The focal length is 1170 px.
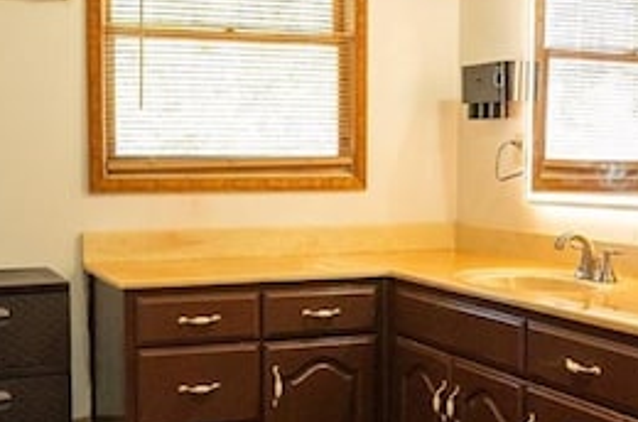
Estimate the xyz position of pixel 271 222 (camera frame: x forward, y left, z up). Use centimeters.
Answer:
(402, 16, -4)

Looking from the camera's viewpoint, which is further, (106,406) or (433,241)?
(433,241)

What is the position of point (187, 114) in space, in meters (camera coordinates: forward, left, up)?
(3.91, 0.44, 0.32)

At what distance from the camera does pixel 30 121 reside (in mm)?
3702

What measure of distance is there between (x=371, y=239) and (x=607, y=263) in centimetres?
110

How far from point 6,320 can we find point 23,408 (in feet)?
0.84

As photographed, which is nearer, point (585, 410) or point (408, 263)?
point (585, 410)

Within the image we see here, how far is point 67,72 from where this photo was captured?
147 inches

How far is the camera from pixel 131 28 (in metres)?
3.81

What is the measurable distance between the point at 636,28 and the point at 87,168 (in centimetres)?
173

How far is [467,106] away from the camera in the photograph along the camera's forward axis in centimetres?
408

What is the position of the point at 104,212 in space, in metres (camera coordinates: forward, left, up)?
(3.80, 0.70, -0.01)

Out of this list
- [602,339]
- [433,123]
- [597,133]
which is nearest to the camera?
[602,339]

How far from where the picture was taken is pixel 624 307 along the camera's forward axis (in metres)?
2.67

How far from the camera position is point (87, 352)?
12.4 feet

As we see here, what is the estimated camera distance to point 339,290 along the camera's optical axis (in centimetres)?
352

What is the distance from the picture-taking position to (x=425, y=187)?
167 inches

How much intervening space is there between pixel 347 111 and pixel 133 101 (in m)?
0.76

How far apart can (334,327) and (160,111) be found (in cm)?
96

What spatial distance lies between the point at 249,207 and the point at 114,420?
0.90 meters

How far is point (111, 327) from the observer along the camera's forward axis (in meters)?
3.48

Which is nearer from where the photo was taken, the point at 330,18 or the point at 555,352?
the point at 555,352

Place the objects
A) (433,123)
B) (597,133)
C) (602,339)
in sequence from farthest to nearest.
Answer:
(433,123) > (597,133) > (602,339)
